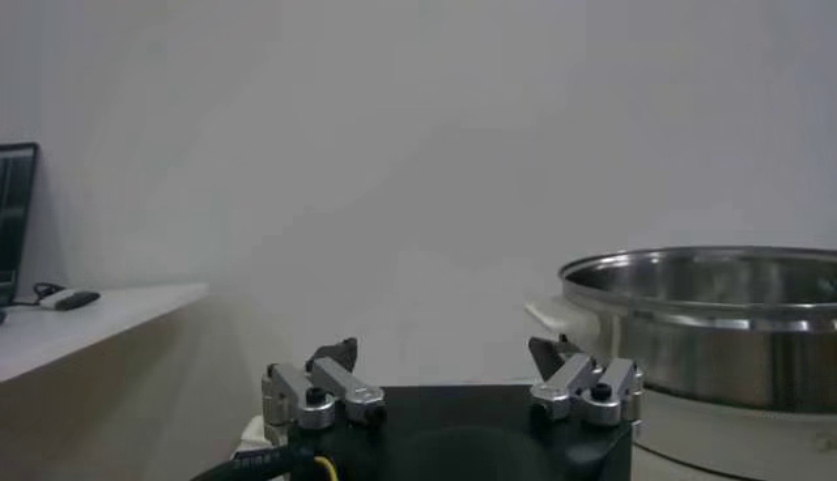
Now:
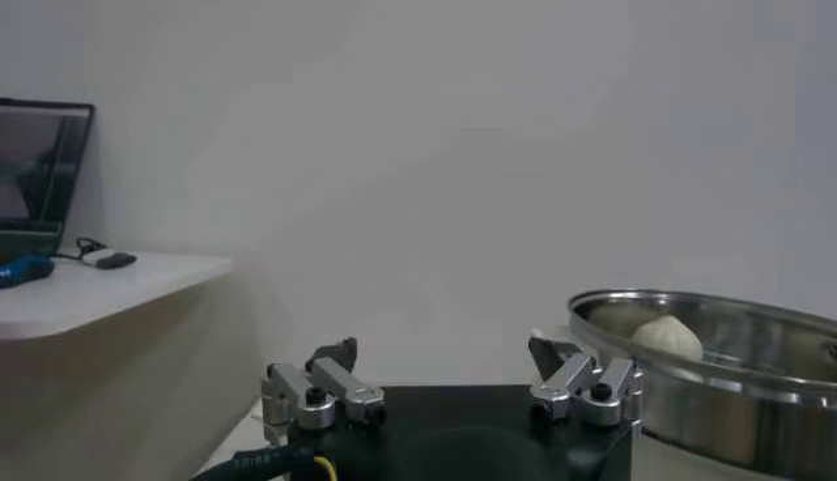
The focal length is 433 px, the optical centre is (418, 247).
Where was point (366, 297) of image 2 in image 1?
[352, 302]
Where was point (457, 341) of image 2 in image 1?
[451, 334]
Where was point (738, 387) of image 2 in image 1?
[745, 324]
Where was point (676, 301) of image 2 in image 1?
[669, 257]
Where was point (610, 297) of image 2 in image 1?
[600, 263]
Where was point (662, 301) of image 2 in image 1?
[655, 259]
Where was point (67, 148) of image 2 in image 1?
[12, 192]
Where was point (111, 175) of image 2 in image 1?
[66, 214]
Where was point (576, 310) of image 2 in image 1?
[567, 278]
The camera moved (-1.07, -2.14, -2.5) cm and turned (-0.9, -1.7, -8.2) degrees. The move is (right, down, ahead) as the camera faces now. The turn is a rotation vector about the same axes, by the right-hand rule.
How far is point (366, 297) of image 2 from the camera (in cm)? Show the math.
Match in image 1: (352, 302)
Lens distortion: small
Without the rotation = (352, 302) rotated by (0.9, 1.7, 8.2) degrees = (359, 286)
Disparity in y = 286 − 297 = -11 px
Pixels from centre = 286 − 247 = 39 px
Depth = (focal length × move down − pixels from centre × move ahead) ÷ disparity = (433 × (-2.14) − 39 × (-2.5)) ÷ (-11) = (-926.62 − (-97.5)) ÷ (-11) = -829.12 ÷ (-11) = 75.4 cm
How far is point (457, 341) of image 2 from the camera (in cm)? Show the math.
Match in image 1: (451, 334)
Lens distortion: small
Without the rotation = (451, 334) rotated by (0.9, 1.7, 8.2) degrees = (452, 332)
Disparity in y = 332 − 341 = -9 px, too small to triangulate
Depth ≈ 74.5 cm
